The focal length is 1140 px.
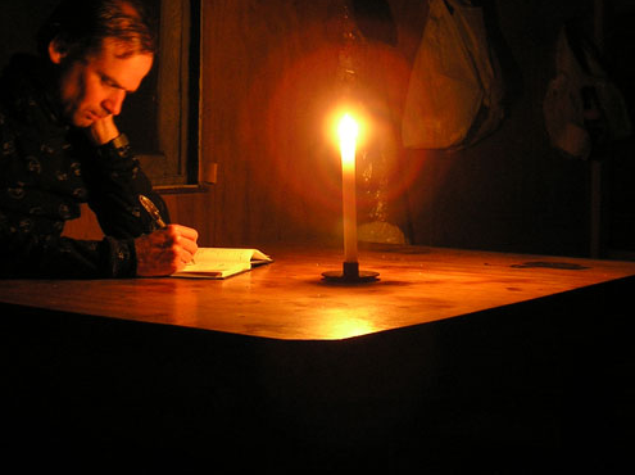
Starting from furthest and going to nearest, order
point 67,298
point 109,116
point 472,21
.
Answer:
point 472,21 > point 109,116 > point 67,298

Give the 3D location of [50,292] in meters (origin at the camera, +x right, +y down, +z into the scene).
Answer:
(-0.48, 0.10, 2.07)

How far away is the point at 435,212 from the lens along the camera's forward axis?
492cm

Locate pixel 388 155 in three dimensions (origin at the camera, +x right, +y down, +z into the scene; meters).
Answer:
(0.28, -0.32, 4.51)

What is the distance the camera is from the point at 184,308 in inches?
74.2

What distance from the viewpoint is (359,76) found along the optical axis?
430 cm

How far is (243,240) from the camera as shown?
3815 mm

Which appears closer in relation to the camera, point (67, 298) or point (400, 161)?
point (67, 298)

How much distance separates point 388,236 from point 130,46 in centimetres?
170

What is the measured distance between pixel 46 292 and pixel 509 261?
3.93 ft

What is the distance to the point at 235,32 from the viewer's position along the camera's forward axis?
3.73 metres

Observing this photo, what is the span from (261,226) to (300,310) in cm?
203

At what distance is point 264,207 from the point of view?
3913 millimetres

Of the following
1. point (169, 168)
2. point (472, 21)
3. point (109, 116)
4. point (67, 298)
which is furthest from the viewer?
point (472, 21)

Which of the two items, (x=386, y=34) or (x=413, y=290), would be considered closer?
(x=413, y=290)

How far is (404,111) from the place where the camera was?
4516 mm

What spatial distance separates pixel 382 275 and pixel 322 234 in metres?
1.73

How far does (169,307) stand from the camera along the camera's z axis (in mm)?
1896

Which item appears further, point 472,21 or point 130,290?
point 472,21

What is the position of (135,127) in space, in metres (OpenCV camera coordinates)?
(-0.55, -0.33, 3.45)

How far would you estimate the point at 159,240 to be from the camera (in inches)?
92.4

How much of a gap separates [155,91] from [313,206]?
87cm

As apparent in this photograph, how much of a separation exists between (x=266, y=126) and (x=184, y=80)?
44 cm
